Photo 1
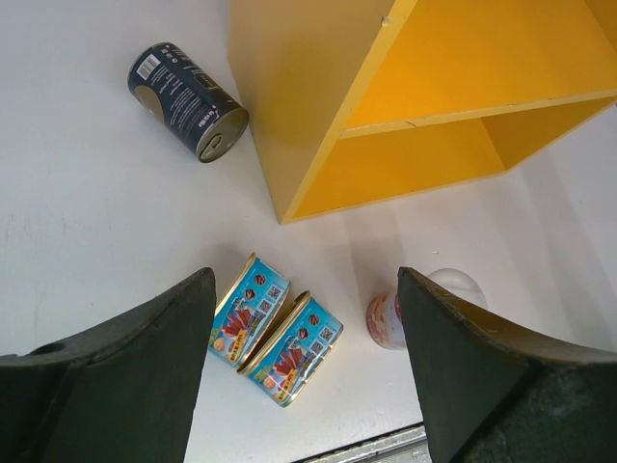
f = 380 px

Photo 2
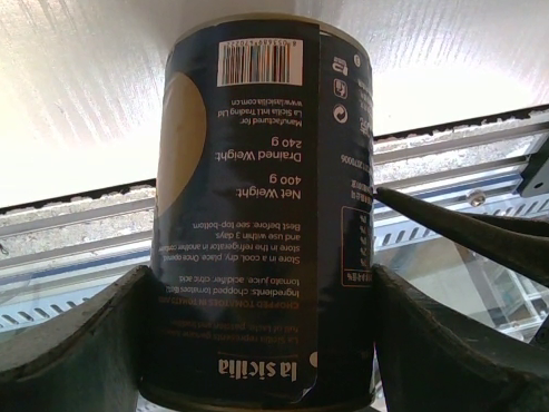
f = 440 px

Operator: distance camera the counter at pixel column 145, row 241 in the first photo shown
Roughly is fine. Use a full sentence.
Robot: The distance between the lens and the counter at pixel column 145, row 241 in the first photo shown is 39cm.
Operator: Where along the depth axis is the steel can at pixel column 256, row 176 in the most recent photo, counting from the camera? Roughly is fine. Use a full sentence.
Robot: The range from the camera to the steel can at pixel column 256, row 176 in the most recent photo is 11cm.
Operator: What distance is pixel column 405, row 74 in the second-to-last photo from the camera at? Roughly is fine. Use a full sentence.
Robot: The camera sees pixel column 405, row 74 in the second-to-last photo at a depth of 29cm.
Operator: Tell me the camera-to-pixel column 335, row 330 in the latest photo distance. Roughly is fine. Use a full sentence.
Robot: Pixel column 335, row 330 in the latest photo lies at roughly 11cm from the camera.
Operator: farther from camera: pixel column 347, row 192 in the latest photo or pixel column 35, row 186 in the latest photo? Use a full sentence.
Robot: In terms of distance to the camera, between pixel column 347, row 192 in the latest photo and pixel column 35, row 186 in the latest photo the larger belongs to pixel column 35, row 186 in the latest photo.
